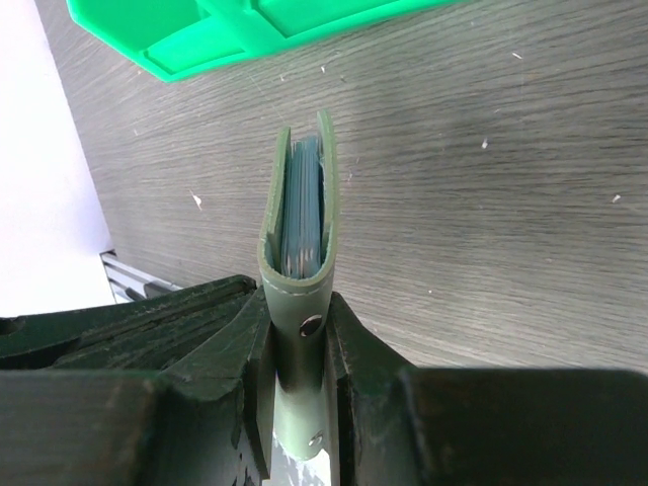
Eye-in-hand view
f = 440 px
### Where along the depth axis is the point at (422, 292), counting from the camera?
0.222 m

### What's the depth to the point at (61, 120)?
0.639 m

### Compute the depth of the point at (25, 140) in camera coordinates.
0.612 m

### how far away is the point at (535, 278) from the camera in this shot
0.177 m

